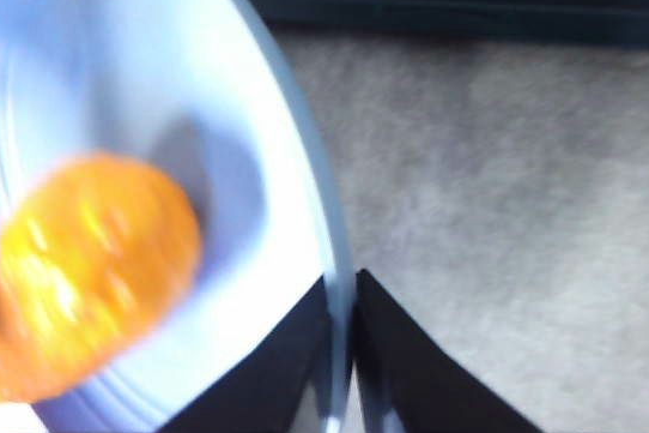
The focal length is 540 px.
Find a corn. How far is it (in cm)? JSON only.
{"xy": [83, 271], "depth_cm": 13.5}
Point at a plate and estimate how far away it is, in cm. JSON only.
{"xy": [95, 49], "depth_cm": 15.0}
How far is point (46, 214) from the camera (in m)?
0.141
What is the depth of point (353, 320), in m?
0.102
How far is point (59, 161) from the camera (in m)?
0.177
